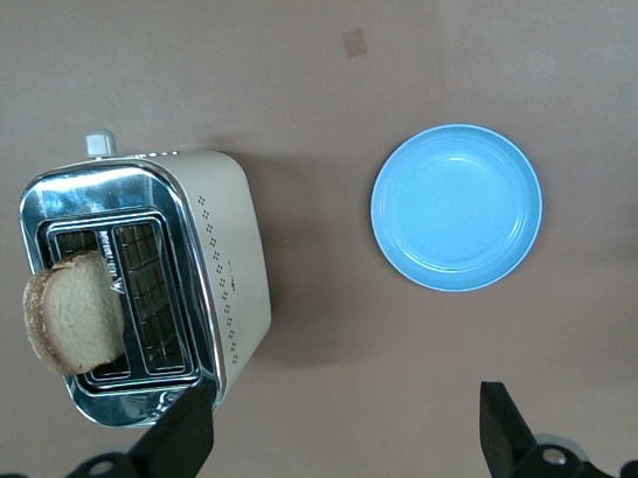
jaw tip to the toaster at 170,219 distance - 279 mm.
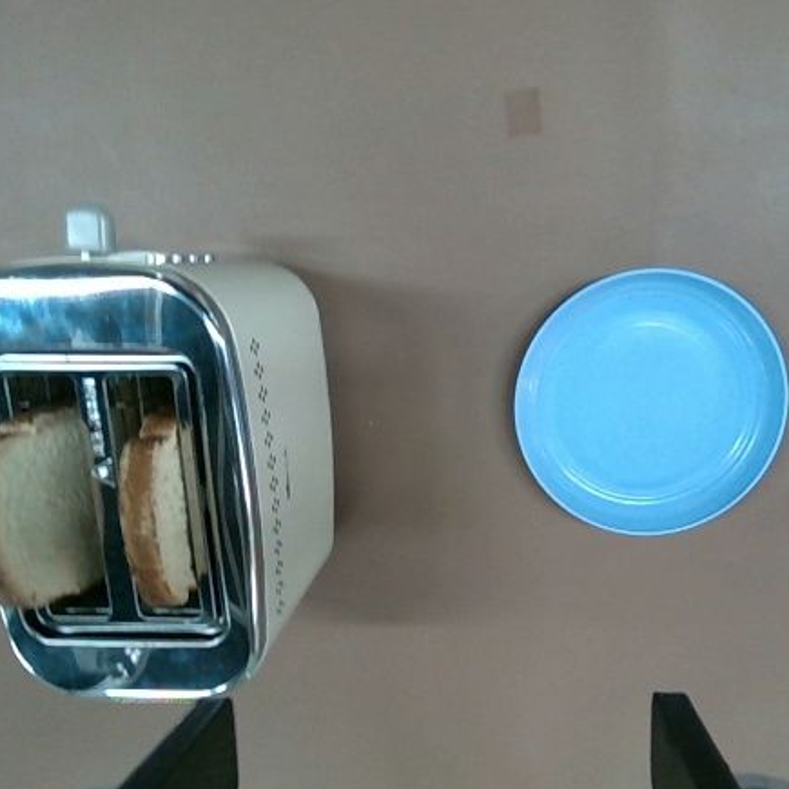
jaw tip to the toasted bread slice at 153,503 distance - 235 mm.
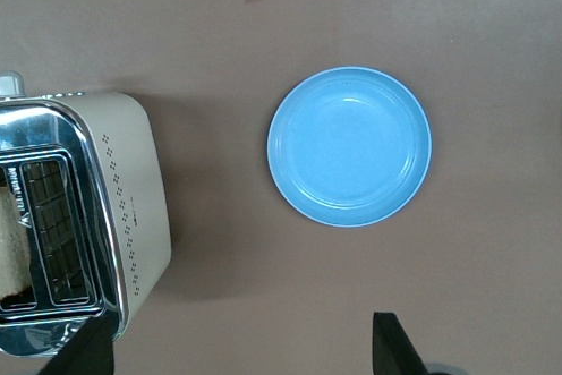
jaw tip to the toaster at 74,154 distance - 284 mm.
